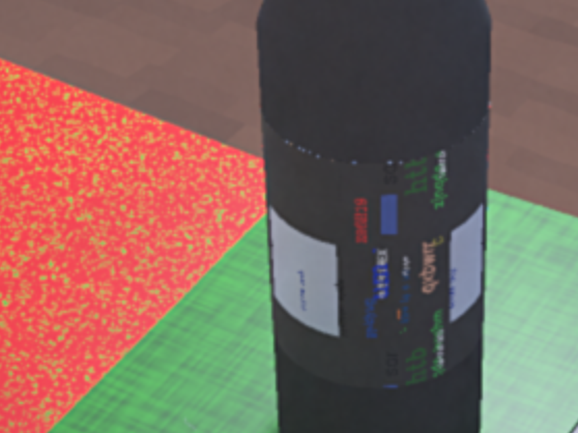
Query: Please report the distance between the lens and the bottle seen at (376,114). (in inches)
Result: 19.8
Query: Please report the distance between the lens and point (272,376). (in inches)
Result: 24.5
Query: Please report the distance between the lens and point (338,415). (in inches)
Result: 22.3
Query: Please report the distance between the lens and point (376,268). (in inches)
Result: 21.0
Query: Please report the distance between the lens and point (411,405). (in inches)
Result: 22.2
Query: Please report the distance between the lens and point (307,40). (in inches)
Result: 19.7
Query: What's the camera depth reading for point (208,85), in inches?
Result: 91.2
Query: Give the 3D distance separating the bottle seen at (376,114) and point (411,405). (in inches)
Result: 3.9
